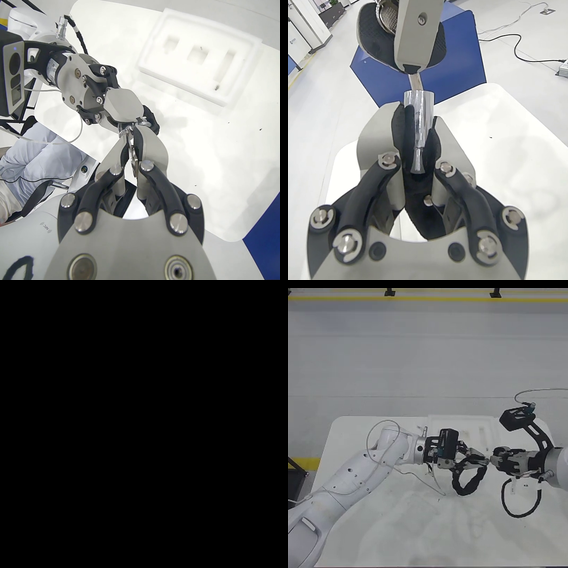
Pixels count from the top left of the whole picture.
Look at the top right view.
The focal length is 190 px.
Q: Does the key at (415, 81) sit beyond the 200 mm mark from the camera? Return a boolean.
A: false
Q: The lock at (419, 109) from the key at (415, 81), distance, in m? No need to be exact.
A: around 0.02 m
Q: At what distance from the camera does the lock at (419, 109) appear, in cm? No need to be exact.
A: around 11 cm
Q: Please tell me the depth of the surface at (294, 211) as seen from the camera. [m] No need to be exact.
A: around 1.40 m
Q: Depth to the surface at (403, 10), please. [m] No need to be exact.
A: around 0.09 m
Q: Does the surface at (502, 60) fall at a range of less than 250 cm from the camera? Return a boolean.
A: true
